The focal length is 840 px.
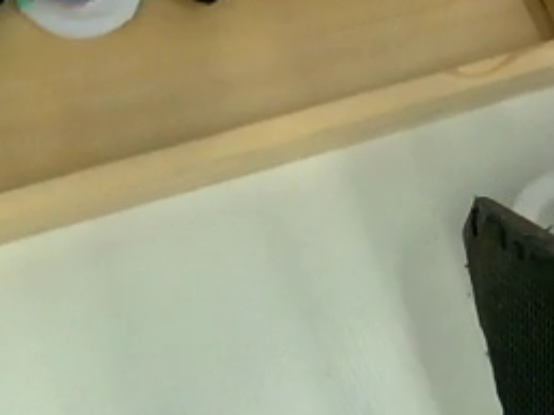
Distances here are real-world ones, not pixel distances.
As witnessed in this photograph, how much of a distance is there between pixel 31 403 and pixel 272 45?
0.273 m

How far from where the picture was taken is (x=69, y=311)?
0.501 metres

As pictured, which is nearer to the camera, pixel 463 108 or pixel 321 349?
pixel 321 349

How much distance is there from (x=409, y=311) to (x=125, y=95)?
0.226 m

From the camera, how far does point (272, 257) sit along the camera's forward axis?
1.736 ft

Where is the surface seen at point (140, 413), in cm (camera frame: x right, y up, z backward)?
(-8.0, -11.8, -49.3)

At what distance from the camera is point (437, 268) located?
543 mm

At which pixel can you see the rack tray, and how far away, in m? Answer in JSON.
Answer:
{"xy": [219, 60], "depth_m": 0.553}

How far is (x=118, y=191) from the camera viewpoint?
0.484 meters

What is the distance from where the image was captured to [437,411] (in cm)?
52.0

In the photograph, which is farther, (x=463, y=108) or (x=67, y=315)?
(x=463, y=108)

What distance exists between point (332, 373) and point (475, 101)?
0.198m

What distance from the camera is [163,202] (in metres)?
0.527

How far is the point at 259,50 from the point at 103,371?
23.0cm

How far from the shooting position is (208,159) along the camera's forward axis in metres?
0.487

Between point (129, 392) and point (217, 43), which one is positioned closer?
point (129, 392)

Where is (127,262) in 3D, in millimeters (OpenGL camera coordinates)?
(-92, -33, -514)

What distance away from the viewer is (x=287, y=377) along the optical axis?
512mm
